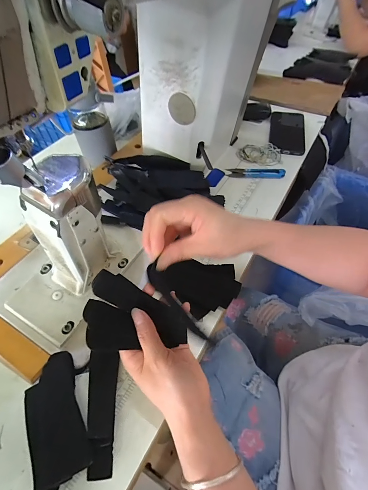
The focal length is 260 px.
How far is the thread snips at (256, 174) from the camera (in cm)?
52.4
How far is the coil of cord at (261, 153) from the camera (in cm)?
55.8
